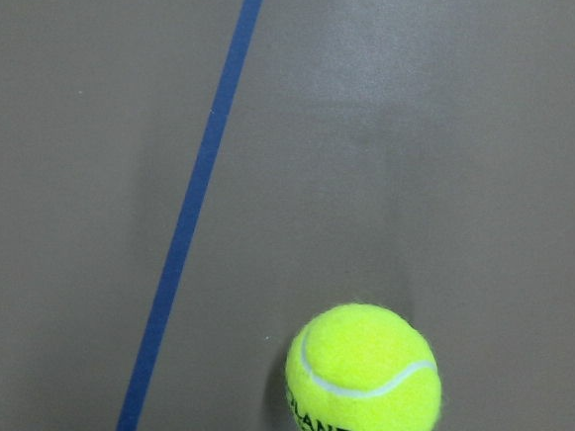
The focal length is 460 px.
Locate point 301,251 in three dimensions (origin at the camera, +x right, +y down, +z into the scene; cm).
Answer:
(0.7, 2.0, 24.8)

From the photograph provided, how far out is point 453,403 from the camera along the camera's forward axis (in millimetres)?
244

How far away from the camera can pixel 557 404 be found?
24.7cm

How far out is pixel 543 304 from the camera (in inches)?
9.89

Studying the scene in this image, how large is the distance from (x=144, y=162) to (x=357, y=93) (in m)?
0.124

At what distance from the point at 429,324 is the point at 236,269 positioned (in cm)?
10.8

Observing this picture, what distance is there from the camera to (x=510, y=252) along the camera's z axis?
25.3cm

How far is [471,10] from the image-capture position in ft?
0.864

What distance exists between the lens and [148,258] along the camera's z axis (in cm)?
24.5

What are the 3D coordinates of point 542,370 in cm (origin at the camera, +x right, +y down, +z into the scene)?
(13.7, 8.3, 24.8)

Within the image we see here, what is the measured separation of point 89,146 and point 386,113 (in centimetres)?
16.5

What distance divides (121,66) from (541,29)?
24.2cm

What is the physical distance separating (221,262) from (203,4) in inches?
5.77

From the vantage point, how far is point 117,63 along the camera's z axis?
9.92 inches

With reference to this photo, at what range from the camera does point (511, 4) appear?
0.265 m

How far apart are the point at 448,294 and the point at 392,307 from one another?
0.032 meters

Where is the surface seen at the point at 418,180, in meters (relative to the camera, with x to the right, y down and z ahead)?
(0.072, -0.020, 0.254)

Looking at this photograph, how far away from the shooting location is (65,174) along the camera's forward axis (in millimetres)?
246
